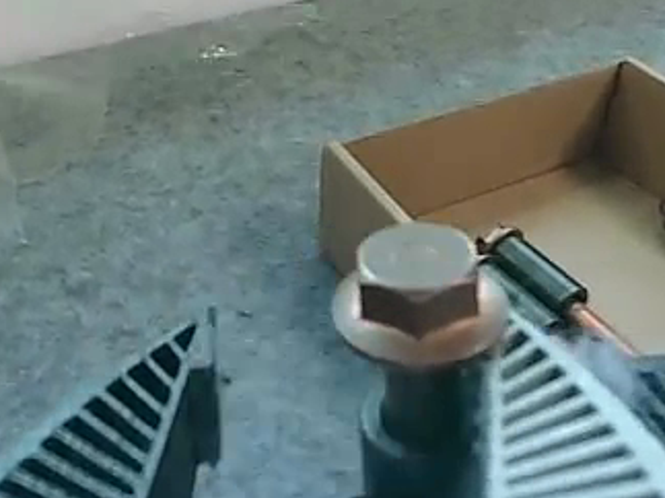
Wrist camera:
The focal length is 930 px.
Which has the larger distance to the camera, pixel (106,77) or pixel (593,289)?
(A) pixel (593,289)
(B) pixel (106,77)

B

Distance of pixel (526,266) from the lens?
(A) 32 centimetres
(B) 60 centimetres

A

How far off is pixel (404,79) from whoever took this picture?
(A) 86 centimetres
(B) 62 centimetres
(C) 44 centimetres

C

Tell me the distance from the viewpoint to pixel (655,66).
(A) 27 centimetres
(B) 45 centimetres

B

